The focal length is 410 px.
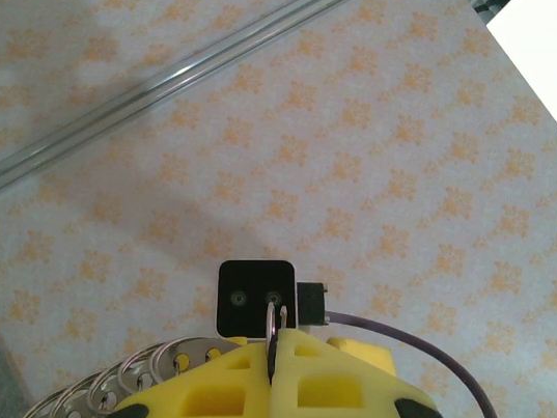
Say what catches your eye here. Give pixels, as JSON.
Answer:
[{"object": "silvery keyring", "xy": [271, 319]}]

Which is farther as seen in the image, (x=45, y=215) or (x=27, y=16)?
(x=45, y=215)

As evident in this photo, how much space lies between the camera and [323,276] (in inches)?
25.81

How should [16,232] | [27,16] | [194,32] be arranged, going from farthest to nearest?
[16,232], [194,32], [27,16]

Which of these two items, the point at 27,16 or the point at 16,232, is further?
the point at 16,232

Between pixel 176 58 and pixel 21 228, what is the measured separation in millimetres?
369

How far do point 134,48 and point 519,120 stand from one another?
62.6 centimetres

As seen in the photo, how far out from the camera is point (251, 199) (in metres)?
0.66

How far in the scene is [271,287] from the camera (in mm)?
211

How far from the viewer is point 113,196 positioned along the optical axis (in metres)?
0.65

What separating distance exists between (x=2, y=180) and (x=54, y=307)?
214 millimetres

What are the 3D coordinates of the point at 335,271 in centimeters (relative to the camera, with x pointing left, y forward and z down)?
(-9.1, 65.7, 9.9)

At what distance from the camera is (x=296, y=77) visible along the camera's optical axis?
68.5cm

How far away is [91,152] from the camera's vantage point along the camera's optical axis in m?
0.66

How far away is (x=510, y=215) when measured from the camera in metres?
0.68

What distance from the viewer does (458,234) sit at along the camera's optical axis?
671mm

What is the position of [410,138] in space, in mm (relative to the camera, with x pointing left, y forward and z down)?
(-219, 684, -118)

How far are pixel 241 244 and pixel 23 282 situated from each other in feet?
1.15
